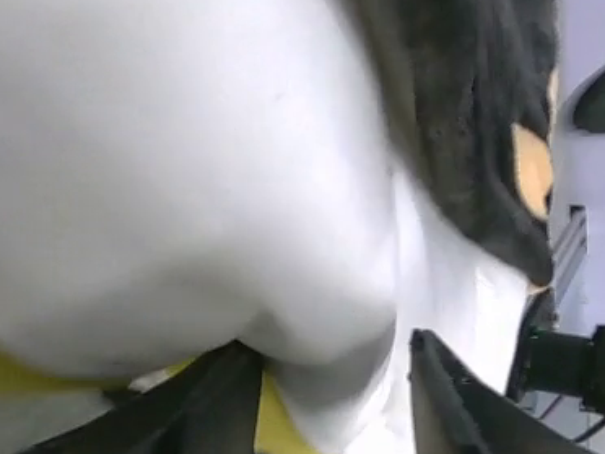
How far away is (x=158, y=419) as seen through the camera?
0.295ft

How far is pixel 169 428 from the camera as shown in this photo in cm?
8.6

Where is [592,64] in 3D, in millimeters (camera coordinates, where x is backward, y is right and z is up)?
(-750, 352, 197)

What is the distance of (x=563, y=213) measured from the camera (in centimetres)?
77.6

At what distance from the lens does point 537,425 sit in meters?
0.085

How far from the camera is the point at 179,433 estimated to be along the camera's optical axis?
8.7cm

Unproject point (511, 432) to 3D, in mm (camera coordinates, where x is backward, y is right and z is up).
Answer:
(-82, 28, -28)

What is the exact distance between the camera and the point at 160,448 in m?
0.080

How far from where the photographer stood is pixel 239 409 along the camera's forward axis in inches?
4.58

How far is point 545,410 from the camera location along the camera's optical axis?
662mm

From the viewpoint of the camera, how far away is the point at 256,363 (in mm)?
131

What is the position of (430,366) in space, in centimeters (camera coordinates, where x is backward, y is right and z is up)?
(-11.2, 2.3, -2.5)
